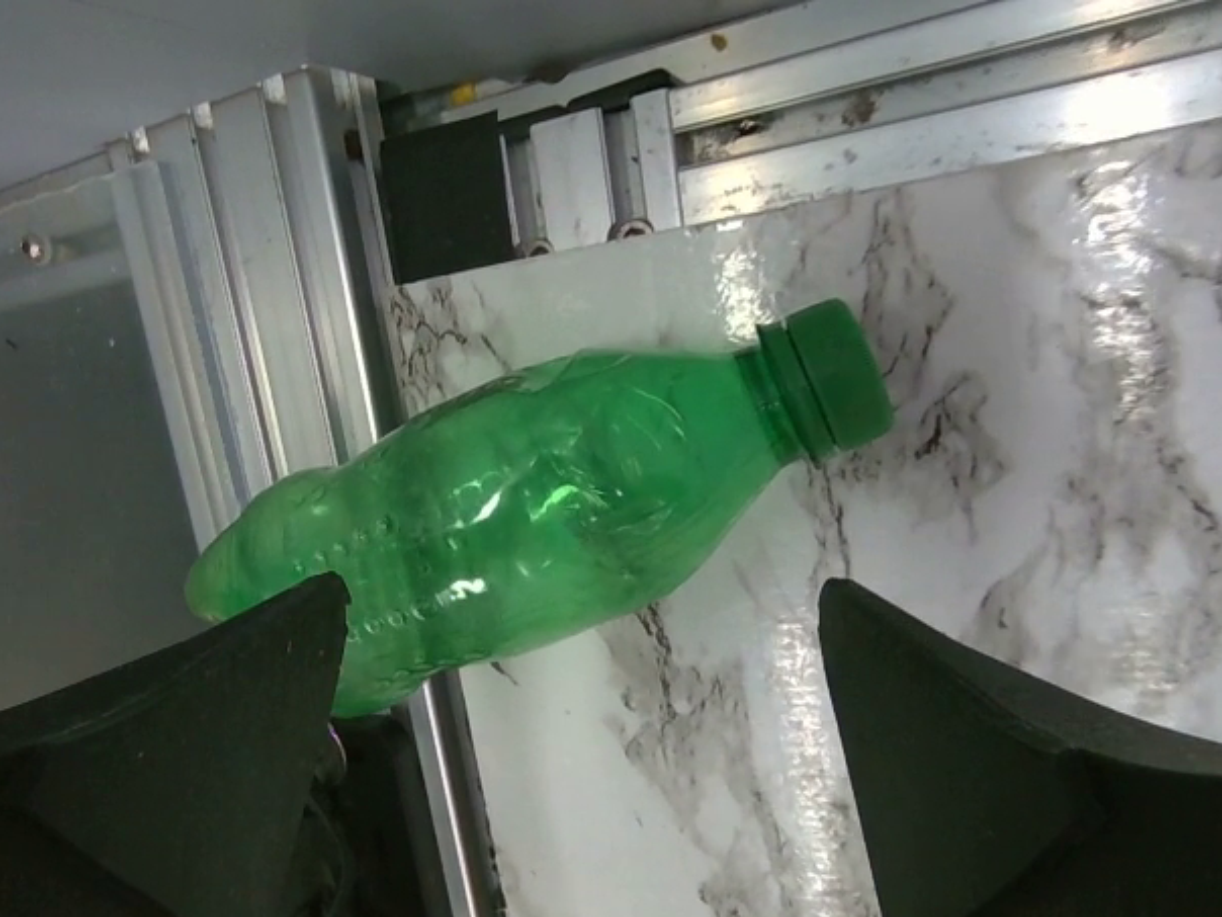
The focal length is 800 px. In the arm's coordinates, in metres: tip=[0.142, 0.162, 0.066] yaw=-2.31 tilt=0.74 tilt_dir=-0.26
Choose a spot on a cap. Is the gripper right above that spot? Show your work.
Cap: pixel (820, 359)
Where the gripper would land: (600, 582)
Error right in the image ≈ 0.037 m
Error up in the image ≈ 0.043 m
Image right, in the arm's axes = (cos(yaw), sin(yaw)) = (cos(-2.31), sin(-2.31)) = (-0.674, -0.739)
Image up, in the arm's axes = (-sin(yaw), cos(yaw)) = (0.739, -0.674)
Move = error right * image right + error up * image up = 0.037 * (-0.674, -0.739) + 0.043 * (0.739, -0.674) = (0.007, -0.056) m
New position = tip + move = (0.142, 0.162) + (0.007, -0.056) = (0.149, 0.106) m
Length of the move = sqrt(0.007^2 + (-0.056)^2) = 0.056 m
Lined up (within 0.02 m)? 0.056 >= 0.02, so no
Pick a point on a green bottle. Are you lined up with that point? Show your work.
Green bottle: pixel (551, 501)
Where the gripper would land: (600, 582)
Error right in the image ≈ -0.008 m
Error up in the image ≈ 0.017 m
Image right, in the arm's axes = (cos(yaw), sin(yaw)) = (cos(-2.31), sin(-2.31)) = (-0.674, -0.739)
Image up, in the arm's axes = (-sin(yaw), cos(yaw)) = (0.739, -0.674)
Move = error right * image right + error up * image up = -0.008 * (-0.674, -0.739) + 0.017 * (0.739, -0.674) = (0.018, -0.006) m
New position = tip + move = (0.142, 0.162) + (0.018, -0.006) = (0.160, 0.156) m
Length of the move = sqrt(0.018^2 + (-0.006)^2) = 0.019 m
Lined up (within 0.02 m)? 0.019 < 0.02, so yes
